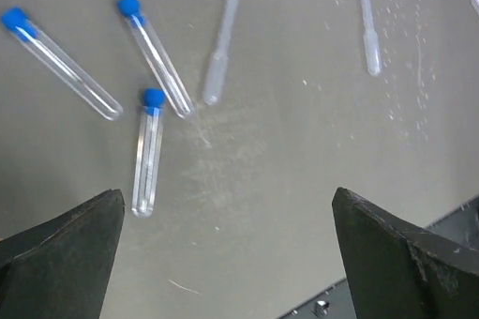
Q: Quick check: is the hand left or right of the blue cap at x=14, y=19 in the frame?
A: right
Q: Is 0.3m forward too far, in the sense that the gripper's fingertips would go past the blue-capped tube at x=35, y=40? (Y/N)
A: Y
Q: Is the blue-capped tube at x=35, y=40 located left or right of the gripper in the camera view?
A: left
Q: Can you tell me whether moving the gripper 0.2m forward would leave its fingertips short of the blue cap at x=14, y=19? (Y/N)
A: N
